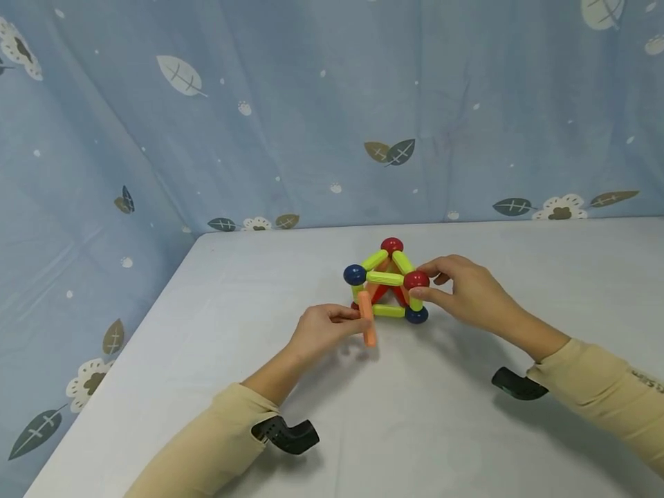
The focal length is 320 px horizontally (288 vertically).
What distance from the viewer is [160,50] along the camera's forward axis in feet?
1.65

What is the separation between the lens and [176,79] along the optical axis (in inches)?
20.92

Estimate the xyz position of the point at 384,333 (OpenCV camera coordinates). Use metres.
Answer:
(0.079, 0.144, 0.499)

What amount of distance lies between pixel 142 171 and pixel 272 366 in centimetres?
54.7

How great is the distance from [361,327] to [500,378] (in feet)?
0.55

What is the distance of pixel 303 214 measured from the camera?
71.1 cm

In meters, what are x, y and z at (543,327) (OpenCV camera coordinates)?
(0.212, 0.088, 0.340)

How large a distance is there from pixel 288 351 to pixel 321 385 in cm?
10.6

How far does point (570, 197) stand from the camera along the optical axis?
64.5 centimetres

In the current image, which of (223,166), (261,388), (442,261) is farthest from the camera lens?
(223,166)

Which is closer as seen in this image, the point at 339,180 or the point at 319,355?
the point at 319,355

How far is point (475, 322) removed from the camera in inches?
14.12

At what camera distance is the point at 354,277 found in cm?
46.2

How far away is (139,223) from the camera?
0.63 meters

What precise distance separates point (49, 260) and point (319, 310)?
0.40m

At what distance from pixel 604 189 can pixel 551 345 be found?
0.46m

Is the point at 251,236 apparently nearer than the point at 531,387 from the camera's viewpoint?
No

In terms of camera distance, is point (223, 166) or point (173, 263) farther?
point (173, 263)

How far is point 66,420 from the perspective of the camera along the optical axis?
0.44 meters

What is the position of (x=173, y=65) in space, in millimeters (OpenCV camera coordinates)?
(-264, -340, 515)

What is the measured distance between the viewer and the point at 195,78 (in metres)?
0.53

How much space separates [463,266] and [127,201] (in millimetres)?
617

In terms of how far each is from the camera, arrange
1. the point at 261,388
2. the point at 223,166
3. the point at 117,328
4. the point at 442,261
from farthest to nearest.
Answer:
the point at 223,166 → the point at 117,328 → the point at 442,261 → the point at 261,388
